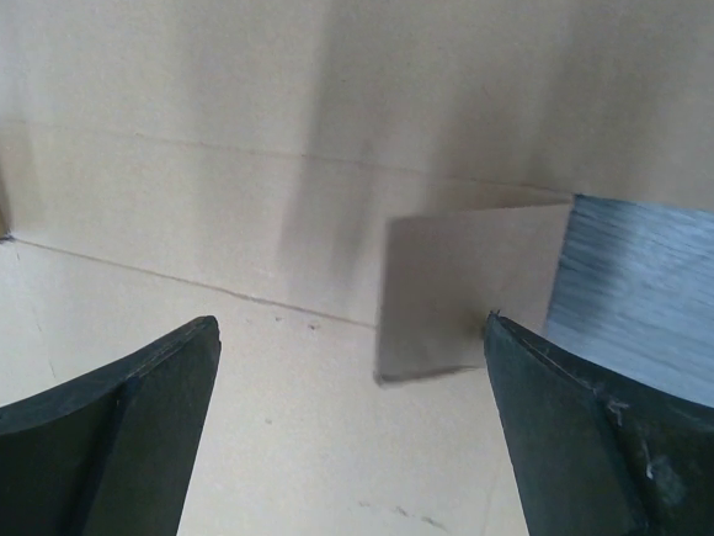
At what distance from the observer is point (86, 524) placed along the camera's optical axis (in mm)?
78

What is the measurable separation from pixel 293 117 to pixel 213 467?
0.638ft

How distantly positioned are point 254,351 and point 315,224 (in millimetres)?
71

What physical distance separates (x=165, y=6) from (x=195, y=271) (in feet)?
0.329

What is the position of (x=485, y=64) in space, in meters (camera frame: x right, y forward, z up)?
(0.036, 0.133, 0.056)

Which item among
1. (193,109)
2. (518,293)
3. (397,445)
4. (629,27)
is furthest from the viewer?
(397,445)

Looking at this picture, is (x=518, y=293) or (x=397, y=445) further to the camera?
(x=397, y=445)

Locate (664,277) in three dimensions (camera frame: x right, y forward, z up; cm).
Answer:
(8.9, 13.9, -0.3)

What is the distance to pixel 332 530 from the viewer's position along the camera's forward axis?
0.799 feet

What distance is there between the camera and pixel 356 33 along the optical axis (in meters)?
0.142

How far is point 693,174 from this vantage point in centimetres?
12.6

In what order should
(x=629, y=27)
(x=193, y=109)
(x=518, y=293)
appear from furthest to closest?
(x=193, y=109)
(x=518, y=293)
(x=629, y=27)

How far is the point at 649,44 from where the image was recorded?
118 mm

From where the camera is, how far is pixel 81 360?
0.265 m

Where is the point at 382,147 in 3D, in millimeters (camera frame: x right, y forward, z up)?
(8, 153, 38)

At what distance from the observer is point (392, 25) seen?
0.138 meters

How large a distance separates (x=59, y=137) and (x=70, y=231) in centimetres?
4.4

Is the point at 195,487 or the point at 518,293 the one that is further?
the point at 195,487

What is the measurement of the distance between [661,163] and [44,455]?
0.149m

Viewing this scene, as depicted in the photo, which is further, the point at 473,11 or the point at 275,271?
the point at 275,271

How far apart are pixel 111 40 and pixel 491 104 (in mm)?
138

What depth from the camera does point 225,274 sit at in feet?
0.653

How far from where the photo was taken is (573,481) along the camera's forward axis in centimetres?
9.0
